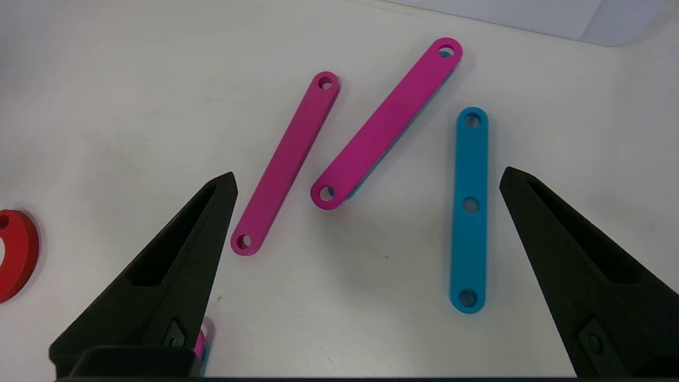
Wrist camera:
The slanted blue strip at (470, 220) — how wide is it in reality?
about 0.018 m
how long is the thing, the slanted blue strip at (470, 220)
about 0.116 m
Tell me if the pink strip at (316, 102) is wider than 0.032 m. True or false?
false
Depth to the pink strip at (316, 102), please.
about 0.218 m
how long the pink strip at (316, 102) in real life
about 0.127 m
